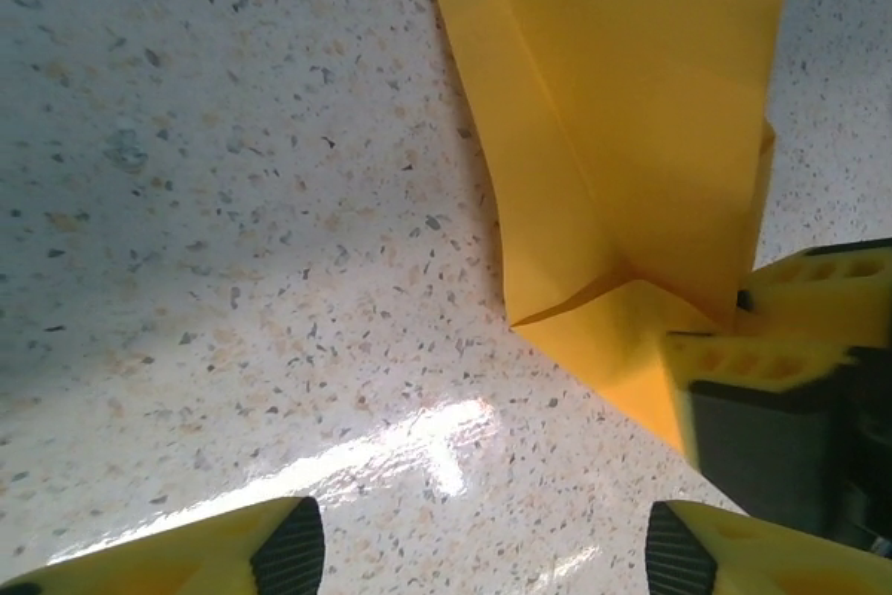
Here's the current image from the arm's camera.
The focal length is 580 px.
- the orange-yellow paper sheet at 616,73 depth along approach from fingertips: 10.2 centimetres
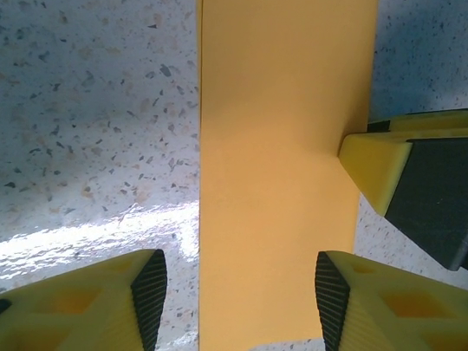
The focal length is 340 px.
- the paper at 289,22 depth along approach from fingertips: 9.0 centimetres
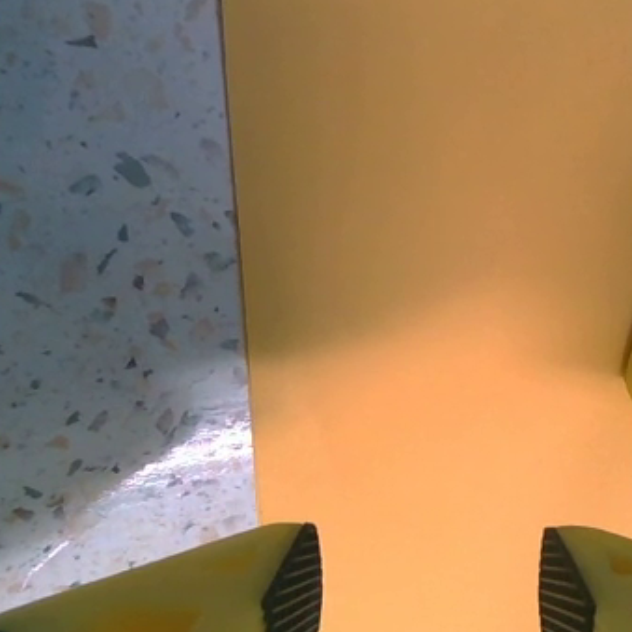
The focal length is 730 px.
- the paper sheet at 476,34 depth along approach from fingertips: 5.3 centimetres
